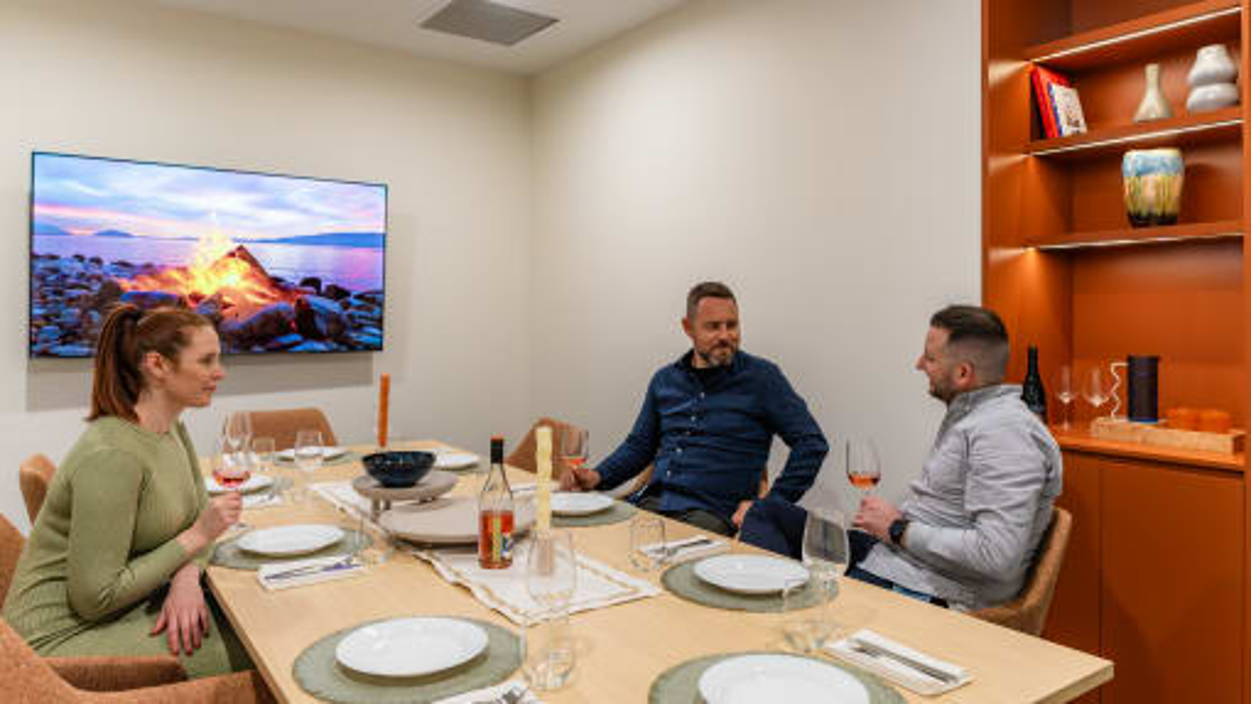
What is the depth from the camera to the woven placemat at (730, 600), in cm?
153.7
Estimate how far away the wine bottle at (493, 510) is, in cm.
169.1
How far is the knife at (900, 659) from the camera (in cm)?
125.2
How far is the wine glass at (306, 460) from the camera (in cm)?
219.7
